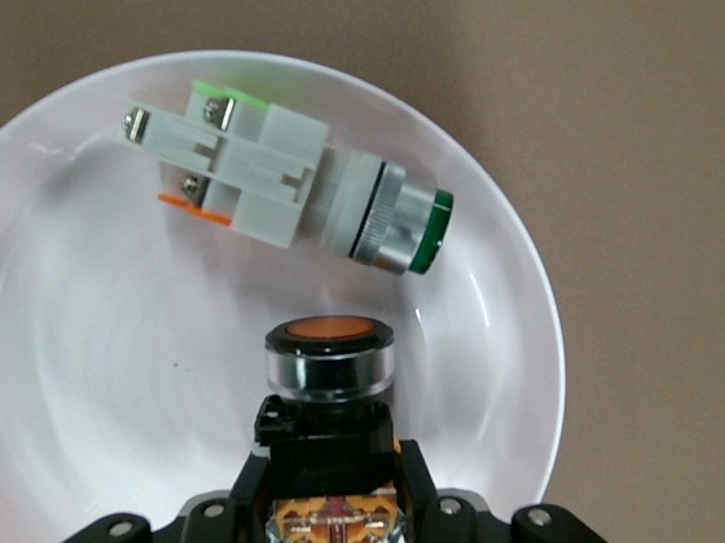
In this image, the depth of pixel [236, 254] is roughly 0.150 metres.
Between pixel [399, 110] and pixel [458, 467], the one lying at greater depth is pixel [458, 467].
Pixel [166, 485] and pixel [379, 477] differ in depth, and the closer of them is pixel [379, 477].
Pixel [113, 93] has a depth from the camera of 0.133 metres.
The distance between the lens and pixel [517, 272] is 0.144 metres.
